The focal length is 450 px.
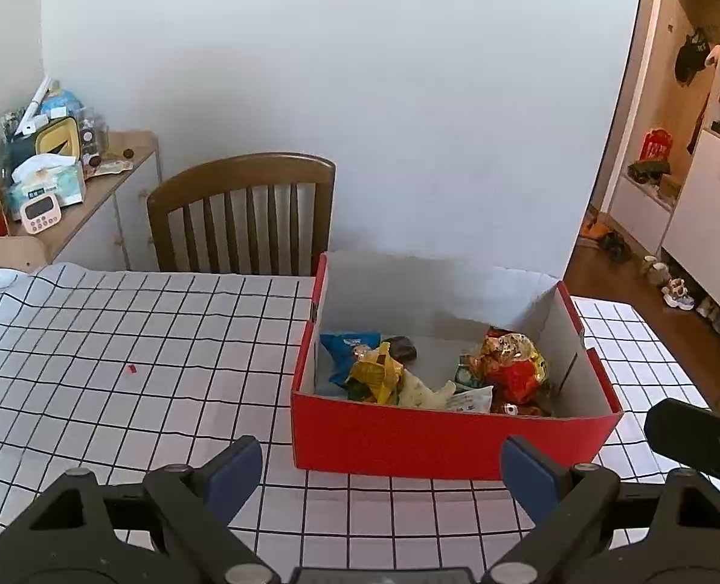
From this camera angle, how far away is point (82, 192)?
0.78 meters

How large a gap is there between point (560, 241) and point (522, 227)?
156 mm

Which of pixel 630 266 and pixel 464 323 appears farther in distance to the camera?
pixel 630 266

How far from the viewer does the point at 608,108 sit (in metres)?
1.11

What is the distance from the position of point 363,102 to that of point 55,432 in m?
1.02

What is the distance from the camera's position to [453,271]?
50.5 centimetres

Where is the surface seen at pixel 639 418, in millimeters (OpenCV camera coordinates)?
(343, 149, 461)

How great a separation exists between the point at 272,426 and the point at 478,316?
0.27 m

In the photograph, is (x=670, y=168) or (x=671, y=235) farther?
(x=670, y=168)

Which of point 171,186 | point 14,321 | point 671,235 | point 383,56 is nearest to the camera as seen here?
point 14,321

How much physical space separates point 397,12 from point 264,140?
1.584 ft

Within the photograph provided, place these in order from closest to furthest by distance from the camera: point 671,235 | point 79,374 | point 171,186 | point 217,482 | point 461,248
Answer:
point 217,482 < point 79,374 < point 171,186 < point 461,248 < point 671,235

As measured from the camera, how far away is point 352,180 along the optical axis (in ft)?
4.07

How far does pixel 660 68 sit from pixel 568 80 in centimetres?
203.9

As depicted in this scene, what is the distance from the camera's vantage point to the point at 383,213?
1.30 metres

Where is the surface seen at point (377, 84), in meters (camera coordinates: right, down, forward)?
(0.041, -0.538, 1.083)

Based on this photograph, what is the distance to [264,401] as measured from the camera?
45.7 cm

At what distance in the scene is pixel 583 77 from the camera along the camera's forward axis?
1.06 meters

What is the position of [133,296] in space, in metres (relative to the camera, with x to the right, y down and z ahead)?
(-0.321, 0.001, 0.586)

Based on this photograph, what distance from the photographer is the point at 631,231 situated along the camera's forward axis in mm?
2593

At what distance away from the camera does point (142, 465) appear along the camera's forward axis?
373mm

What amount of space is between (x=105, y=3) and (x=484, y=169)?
3.811ft
